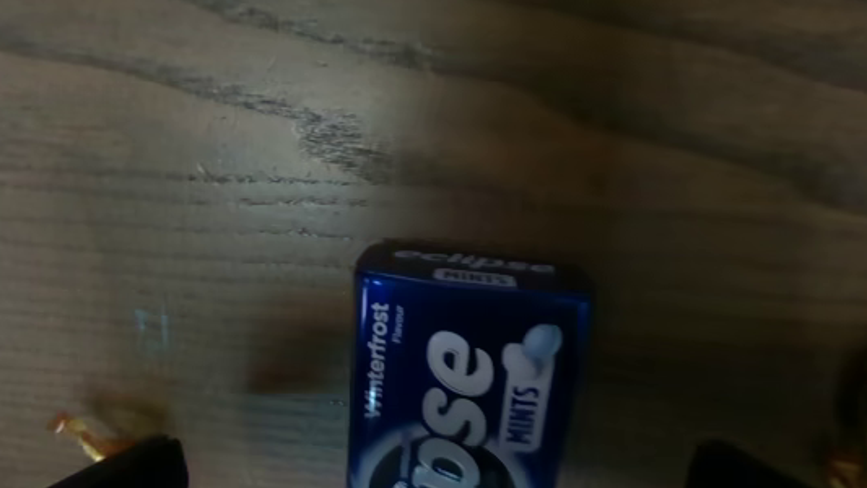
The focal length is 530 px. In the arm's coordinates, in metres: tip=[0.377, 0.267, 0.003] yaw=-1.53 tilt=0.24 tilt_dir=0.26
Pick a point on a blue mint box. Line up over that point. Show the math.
Blue mint box: at (467, 407)
Going straight down, the gripper lands at: (445, 438)
Gap right in the image ≈ 0.003 m
Gap up in the image ≈ 0.012 m
Image right, in the arm's axes = (cos(yaw), sin(yaw)) = (cos(-1.53), sin(-1.53)) = (0.041, -0.999)
Image up, in the arm's axes = (-sin(yaw), cos(yaw)) = (0.999, 0.041)
Move = gap right × image right + gap up × image up = 0.003 × (0.041, -0.999) + 0.012 × (0.999, 0.041) = (0.012, -0.003) m
Goal = tip + move = (0.377, 0.267) + (0.012, -0.003) = (0.389, 0.264) m
Length of the move = √(0.012² + (-0.003)²) = 0.012 m
Lined up already (within 0.02 m)? 0.012 < 0.02, so yes
